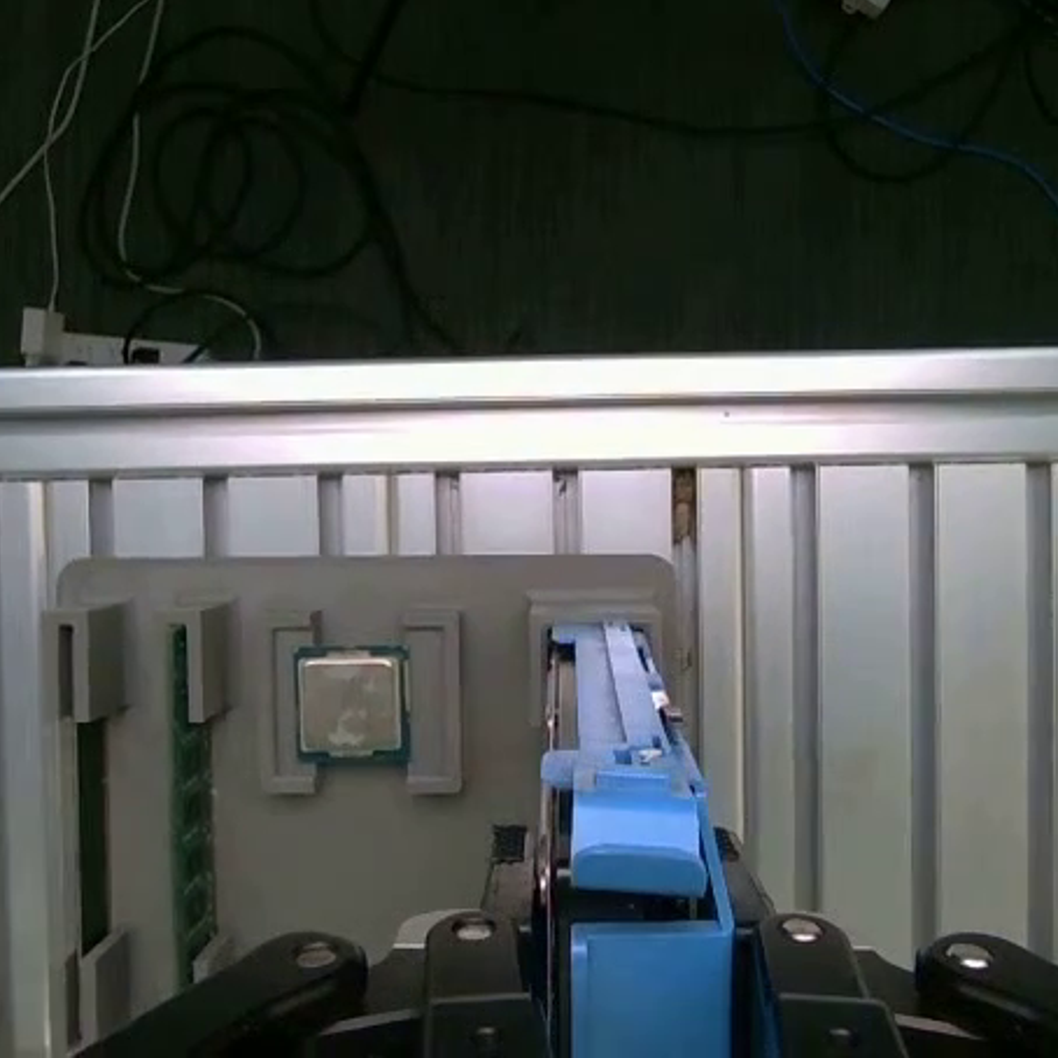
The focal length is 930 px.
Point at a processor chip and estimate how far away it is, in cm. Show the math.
Pixel: (353, 702)
Opposite edges: (351, 649), (351, 760)
Apparent span = 760 - 649 = 111 px
Actual span: about 3.6 cm
Depth = focal length * actual span / apparent span = 930 * 3.6 / 111 = 30.2 cm
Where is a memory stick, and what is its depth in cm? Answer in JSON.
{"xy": [185, 802], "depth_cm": 28.7}
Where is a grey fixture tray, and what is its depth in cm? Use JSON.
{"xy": [376, 593], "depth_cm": 30.4}
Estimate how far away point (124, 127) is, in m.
1.15
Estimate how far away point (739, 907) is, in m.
0.12
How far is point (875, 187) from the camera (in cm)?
113.3
